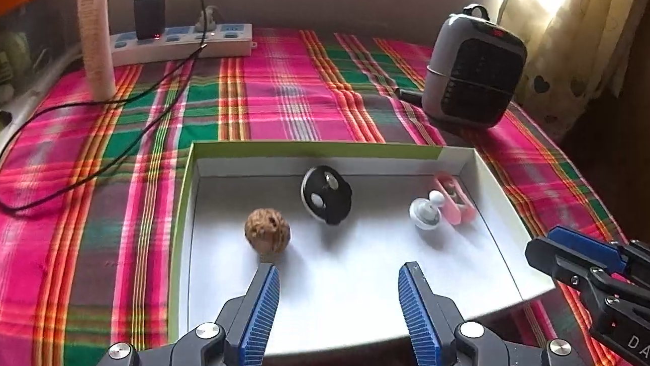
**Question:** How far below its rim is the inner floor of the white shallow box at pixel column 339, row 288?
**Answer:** about 3.0 centimetres

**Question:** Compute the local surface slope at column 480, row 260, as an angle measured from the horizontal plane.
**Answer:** about 1°

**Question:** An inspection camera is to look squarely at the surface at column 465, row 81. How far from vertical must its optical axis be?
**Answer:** about 84°

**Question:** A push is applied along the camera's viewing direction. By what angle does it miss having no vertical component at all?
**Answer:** about 45°

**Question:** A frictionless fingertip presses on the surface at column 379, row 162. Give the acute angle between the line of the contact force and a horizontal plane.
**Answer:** about 5°

